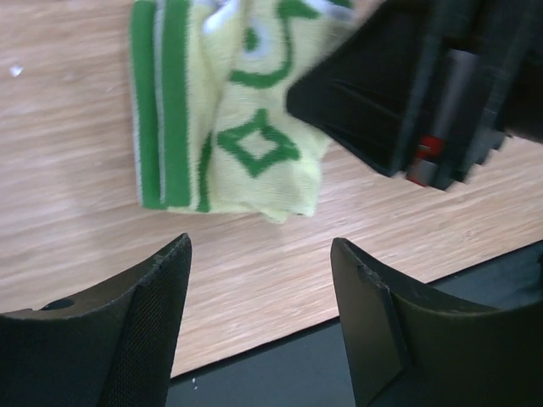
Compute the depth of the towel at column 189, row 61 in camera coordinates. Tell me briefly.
I'd estimate 18.0 centimeters.
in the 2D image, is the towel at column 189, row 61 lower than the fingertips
No.
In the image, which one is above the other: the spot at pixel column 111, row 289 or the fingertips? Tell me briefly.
The fingertips appear above the spot at pixel column 111, row 289 in the image.
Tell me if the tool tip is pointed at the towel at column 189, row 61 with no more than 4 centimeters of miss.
No
